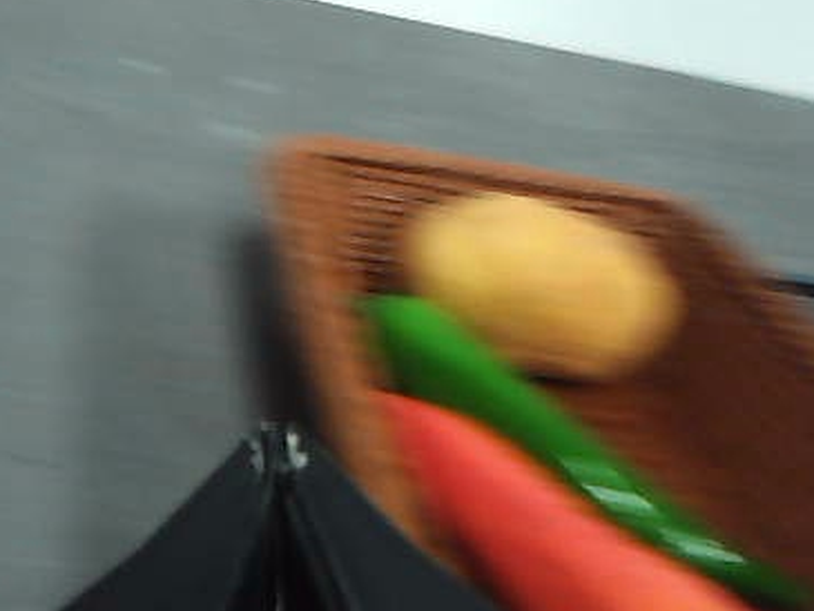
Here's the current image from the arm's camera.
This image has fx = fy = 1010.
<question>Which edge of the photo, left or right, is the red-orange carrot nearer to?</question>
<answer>Right.</answer>
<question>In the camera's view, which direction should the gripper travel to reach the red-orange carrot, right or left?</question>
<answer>Right.</answer>
